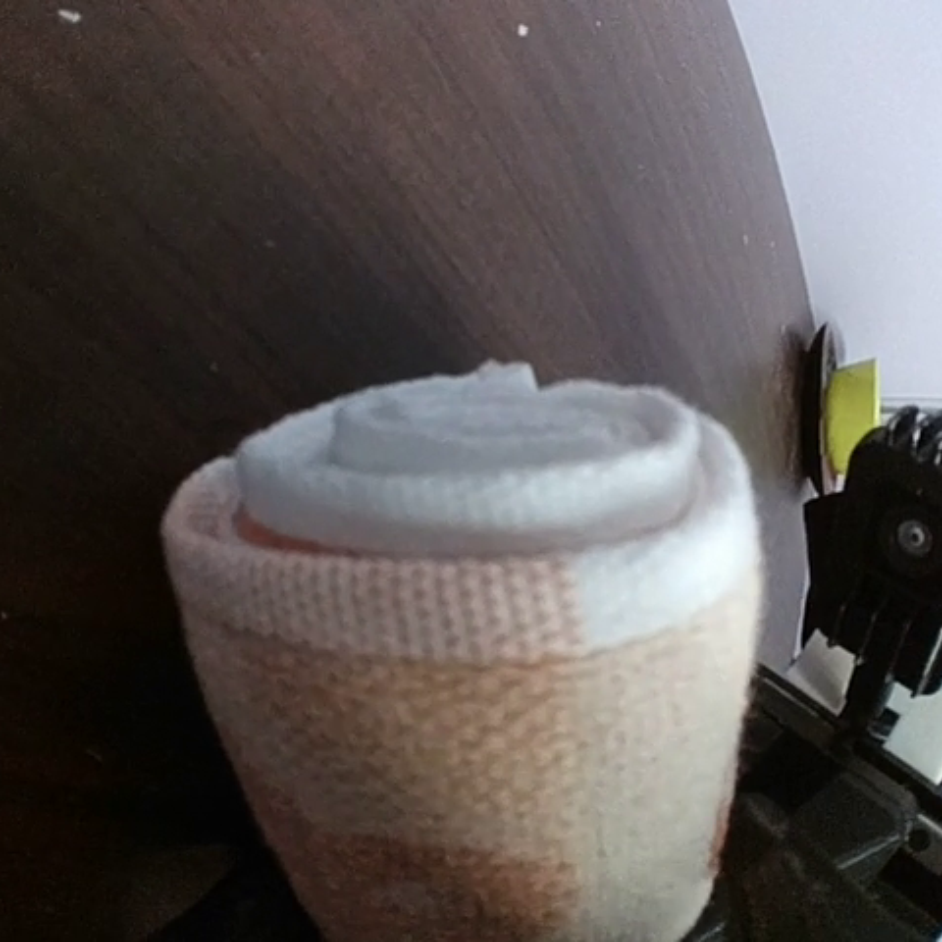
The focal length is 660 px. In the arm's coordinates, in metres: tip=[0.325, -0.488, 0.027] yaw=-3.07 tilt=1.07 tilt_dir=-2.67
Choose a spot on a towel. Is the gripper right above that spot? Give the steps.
Towel: at (470, 593)
Where the gripper would land: (412, 789)
Offset right in the picture ≈ -0.040 m (as if seen from straight overhead; perspective puts the point's pixel right of the landing spot)
Offset up in the picture ≈ 0.049 m
Picture right, in the arm's axes = (cos(yaw), sin(yaw)) = (cos(-3.07), sin(-3.07)) = (-0.997, -0.072)
Picture up, in the arm's axes = (-sin(yaw), cos(yaw)) = (0.072, -0.997)
Move = offset right · picture right + offset up · picture up = -0.040 · (-0.997, -0.072) + 0.049 · (0.072, -0.997) = (0.043, -0.046) m
Target = tip + move = (0.325, -0.488) + (0.043, -0.046) = (0.368, -0.534) m
Distance to move = √(0.043² + (-0.046)²) = 0.063 m
Lined up (within 0.02 m)? 0.063 ≥ 0.02, so no
